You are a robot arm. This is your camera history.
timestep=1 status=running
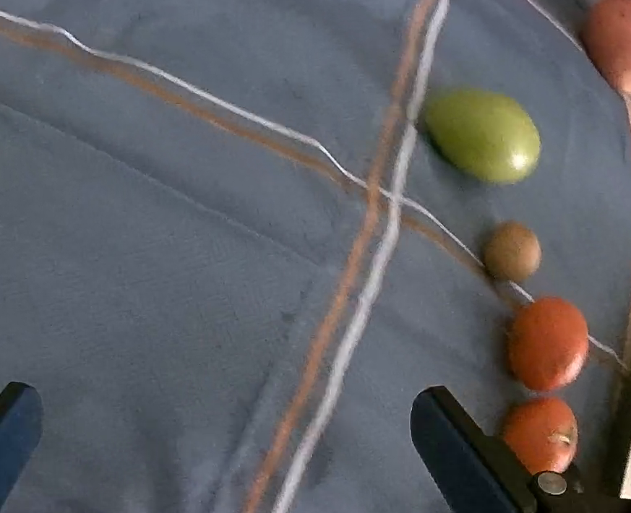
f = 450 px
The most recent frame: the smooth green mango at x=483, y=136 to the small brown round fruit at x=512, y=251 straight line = 4.7 cm
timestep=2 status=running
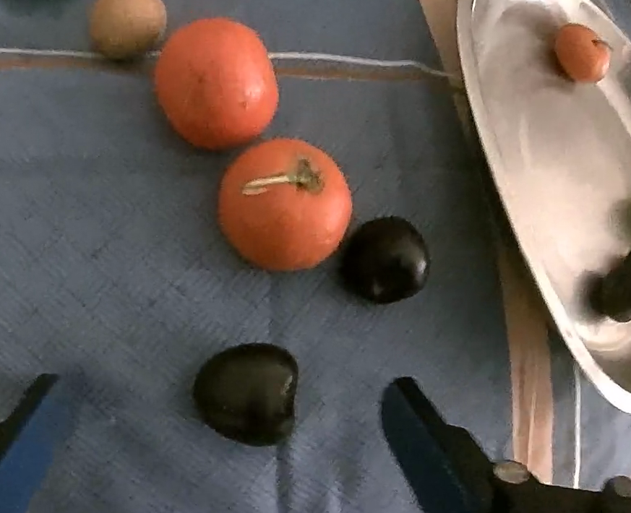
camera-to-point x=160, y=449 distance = 10.8 cm
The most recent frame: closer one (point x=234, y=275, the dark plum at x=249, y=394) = the dark plum at x=249, y=394
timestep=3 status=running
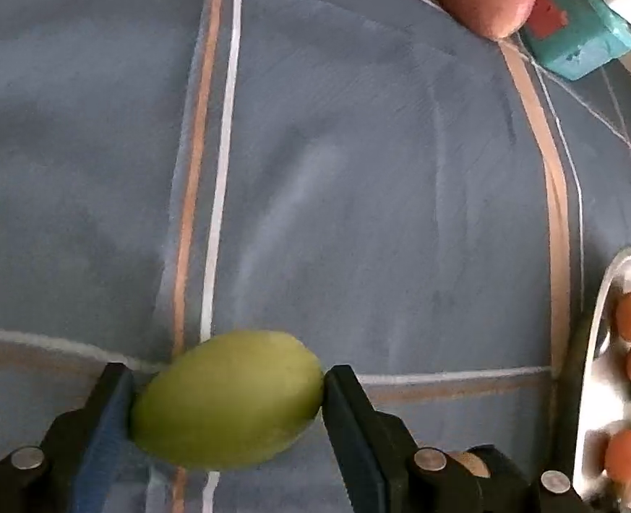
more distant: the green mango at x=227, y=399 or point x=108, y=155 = point x=108, y=155
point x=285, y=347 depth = 11.2 cm
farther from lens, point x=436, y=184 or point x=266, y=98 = point x=436, y=184
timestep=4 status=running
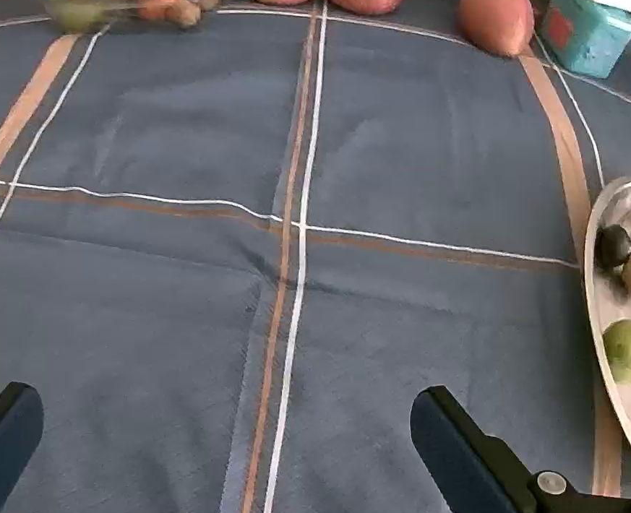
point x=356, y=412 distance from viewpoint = 20.7 cm
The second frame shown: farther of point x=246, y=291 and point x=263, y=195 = point x=246, y=291
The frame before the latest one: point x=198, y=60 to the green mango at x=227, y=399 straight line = 12.4 cm
